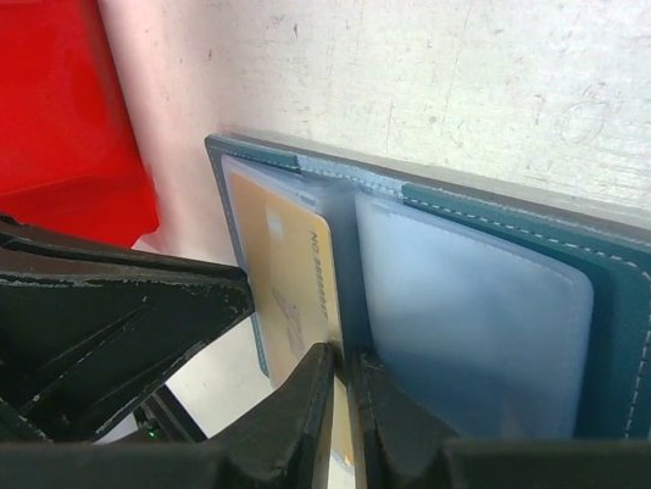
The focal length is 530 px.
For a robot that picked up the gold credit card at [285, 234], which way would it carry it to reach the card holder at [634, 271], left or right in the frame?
right

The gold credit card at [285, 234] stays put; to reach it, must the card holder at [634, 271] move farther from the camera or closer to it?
farther

